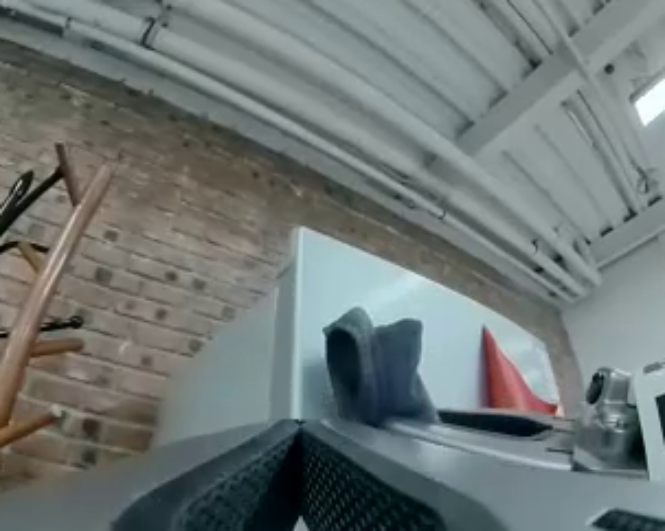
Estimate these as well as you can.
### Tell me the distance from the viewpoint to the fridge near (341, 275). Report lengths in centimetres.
Measured from the camera, the fridge near (341, 275) is 28.1 centimeters away.

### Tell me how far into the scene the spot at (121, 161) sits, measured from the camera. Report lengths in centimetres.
The distance between the lens and the spot at (121, 161) is 88.0 centimeters.

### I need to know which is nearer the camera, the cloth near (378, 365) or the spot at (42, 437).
From the camera's viewpoint, the closer of the cloth near (378, 365) and the spot at (42, 437) is the cloth near (378, 365).

